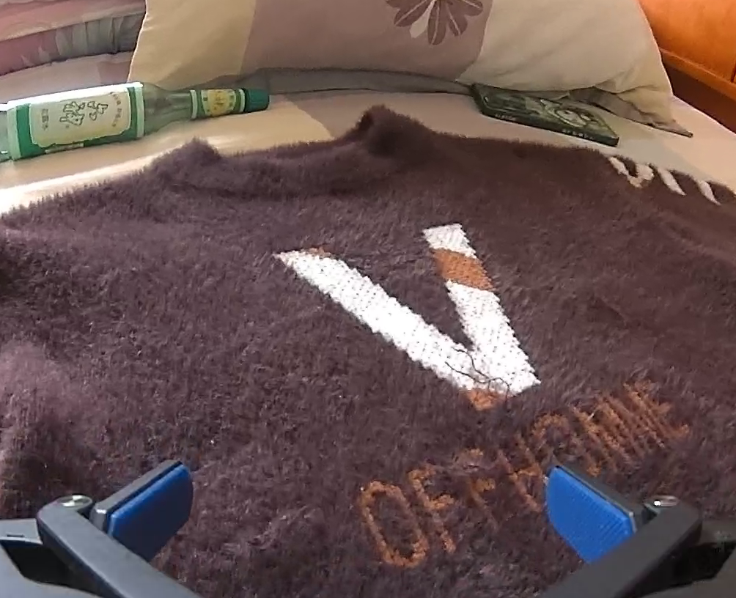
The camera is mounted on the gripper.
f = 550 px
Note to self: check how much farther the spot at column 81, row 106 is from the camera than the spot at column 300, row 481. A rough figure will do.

Along the viewing axis, the spot at column 81, row 106 lies beyond the spot at column 300, row 481 by 19 centimetres.

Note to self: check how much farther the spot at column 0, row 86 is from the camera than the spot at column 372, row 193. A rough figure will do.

Along the viewing axis, the spot at column 0, row 86 lies beyond the spot at column 372, row 193 by 17 centimetres.

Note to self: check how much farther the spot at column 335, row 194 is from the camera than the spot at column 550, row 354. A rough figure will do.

Along the viewing axis, the spot at column 335, row 194 lies beyond the spot at column 550, row 354 by 10 centimetres.

